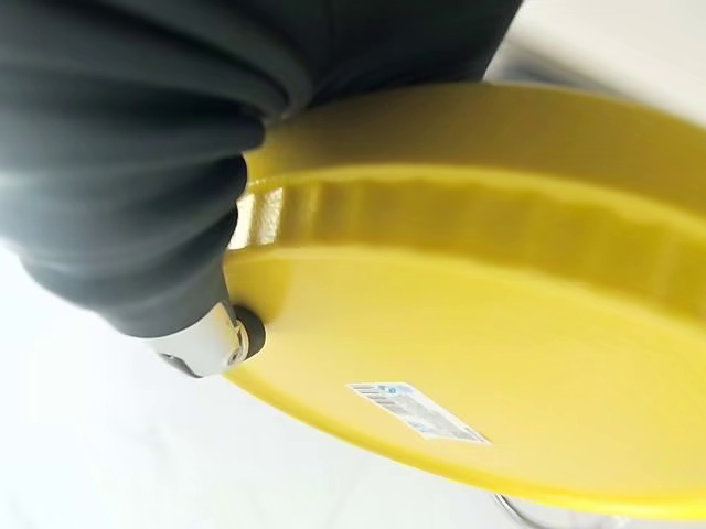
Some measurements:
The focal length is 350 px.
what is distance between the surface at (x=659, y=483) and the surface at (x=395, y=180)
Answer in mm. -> Roughly 179 mm
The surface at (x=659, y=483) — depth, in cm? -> Roughly 14.3 cm
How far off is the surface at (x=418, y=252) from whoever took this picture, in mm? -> Roughly 62 mm
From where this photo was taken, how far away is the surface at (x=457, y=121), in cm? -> Roughly 6.5 cm
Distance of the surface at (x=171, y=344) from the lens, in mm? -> Roughly 85 mm
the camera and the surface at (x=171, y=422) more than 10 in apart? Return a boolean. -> True
